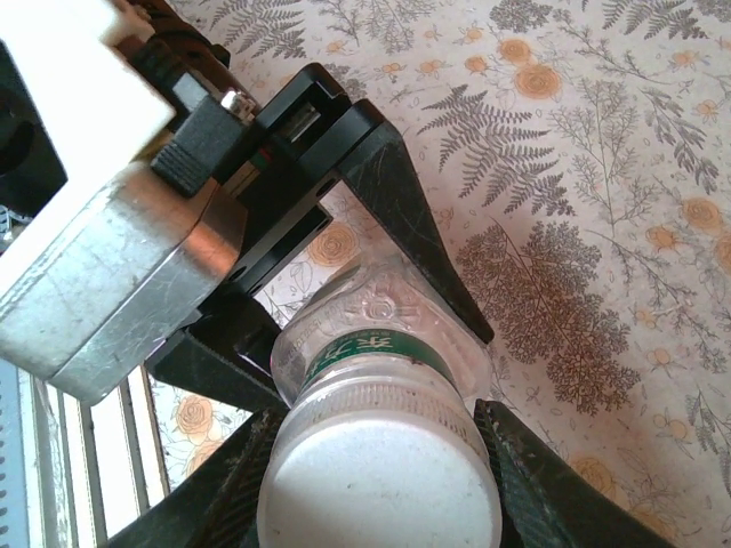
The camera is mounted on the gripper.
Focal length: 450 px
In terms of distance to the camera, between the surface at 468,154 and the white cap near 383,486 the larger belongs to the surface at 468,154.
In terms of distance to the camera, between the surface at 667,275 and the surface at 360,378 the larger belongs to the surface at 667,275.
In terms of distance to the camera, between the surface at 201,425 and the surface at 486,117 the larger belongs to the surface at 486,117.
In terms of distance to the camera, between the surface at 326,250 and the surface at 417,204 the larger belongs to the surface at 326,250.
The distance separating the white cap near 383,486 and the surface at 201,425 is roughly 27.5 cm.
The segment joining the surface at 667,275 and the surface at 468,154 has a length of 17.6 cm.
